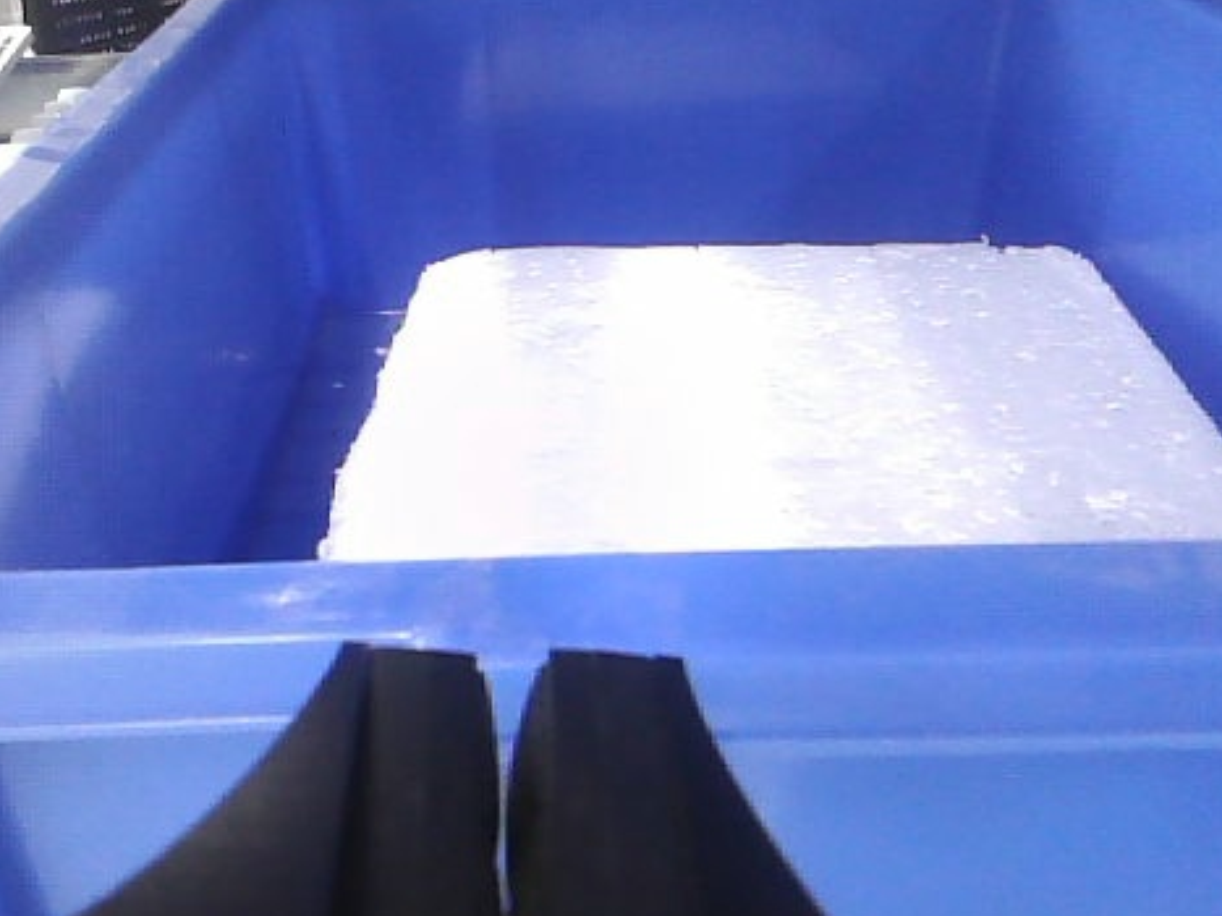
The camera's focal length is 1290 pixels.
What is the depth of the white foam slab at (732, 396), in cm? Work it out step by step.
Actual size ≈ 23.7 cm
Edges: (371, 406), (1187, 385)
Size in pixels = √((1187 - 371)² + (406 - 385)²) = 816 px
Depth = focal length × actual size / size in pixels = 1290 × 23.7 / 816 = 37.5 cm
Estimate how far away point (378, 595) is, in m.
0.157
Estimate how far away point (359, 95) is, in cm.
58.0
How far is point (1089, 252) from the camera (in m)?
0.470
